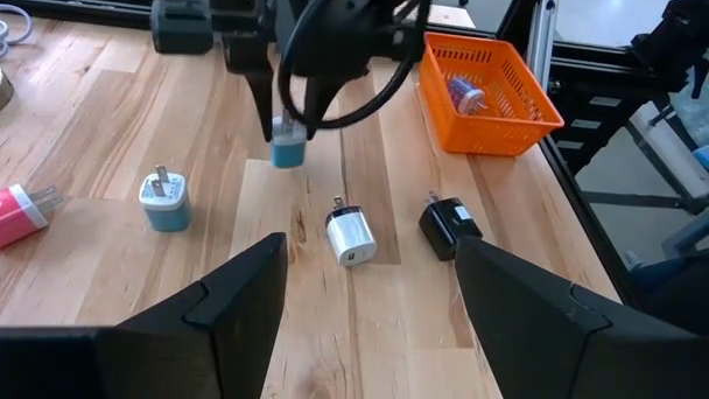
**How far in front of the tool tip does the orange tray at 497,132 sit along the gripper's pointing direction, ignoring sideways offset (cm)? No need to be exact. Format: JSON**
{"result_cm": 26}

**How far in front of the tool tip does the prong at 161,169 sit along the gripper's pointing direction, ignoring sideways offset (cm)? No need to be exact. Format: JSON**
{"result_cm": 16}

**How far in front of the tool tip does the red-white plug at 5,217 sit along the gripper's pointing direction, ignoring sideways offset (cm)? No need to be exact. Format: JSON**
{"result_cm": 13}

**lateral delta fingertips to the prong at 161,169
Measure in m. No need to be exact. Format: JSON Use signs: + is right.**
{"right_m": -0.13}

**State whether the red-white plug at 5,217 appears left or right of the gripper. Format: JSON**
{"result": "left"}

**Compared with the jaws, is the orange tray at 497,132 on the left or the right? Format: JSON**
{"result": "right"}

